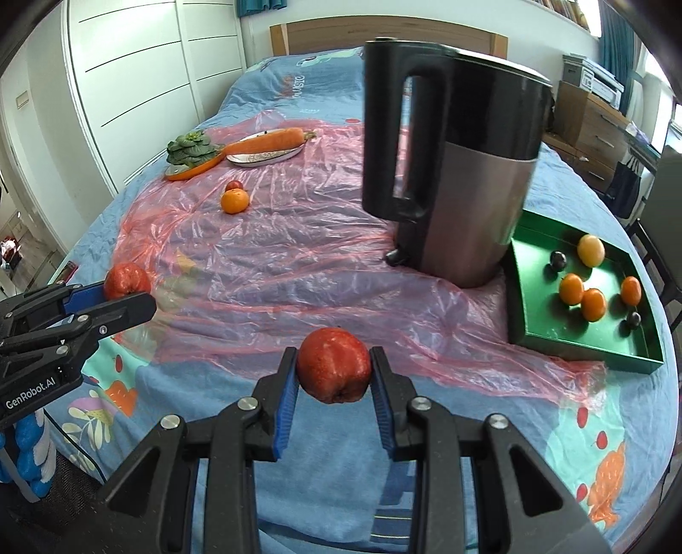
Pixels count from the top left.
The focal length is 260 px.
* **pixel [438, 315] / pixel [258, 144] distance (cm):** 49.4
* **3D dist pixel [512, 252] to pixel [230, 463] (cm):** 31.7
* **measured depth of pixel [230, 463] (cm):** 5.3
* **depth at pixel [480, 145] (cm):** 15.5
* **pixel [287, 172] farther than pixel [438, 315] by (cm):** 19.6
